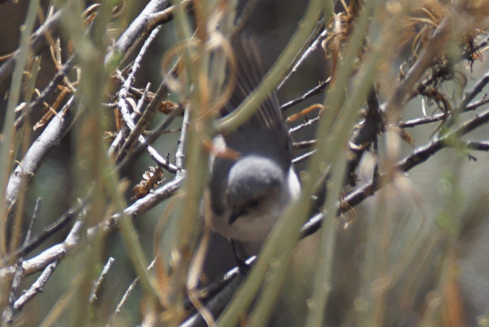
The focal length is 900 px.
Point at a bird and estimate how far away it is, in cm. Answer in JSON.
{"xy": [254, 166], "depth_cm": 24.7}
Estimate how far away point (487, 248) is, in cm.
32.7
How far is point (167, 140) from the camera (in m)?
0.317
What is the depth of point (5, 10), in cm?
31.2
